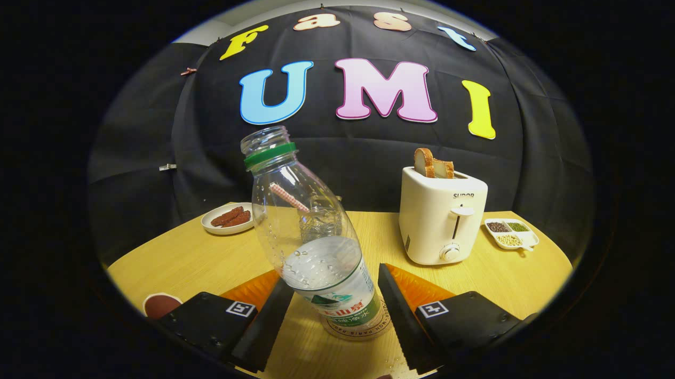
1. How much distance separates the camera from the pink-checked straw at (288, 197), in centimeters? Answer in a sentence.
The distance between the lens and the pink-checked straw at (288, 197) is 8.5cm.
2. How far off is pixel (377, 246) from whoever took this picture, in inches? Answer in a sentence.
From the viewpoint of this photo, pixel (377, 246) is 12.9in away.
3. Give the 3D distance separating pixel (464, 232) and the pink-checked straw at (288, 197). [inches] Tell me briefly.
Straight-line distance, pixel (464, 232) to the pink-checked straw at (288, 197): 10.3in.
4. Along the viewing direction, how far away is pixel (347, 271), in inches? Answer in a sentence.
Relative to the camera, pixel (347, 271) sits at a depth of 3.5in.
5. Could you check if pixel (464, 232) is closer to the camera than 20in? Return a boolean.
True
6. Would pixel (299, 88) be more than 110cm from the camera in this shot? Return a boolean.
False
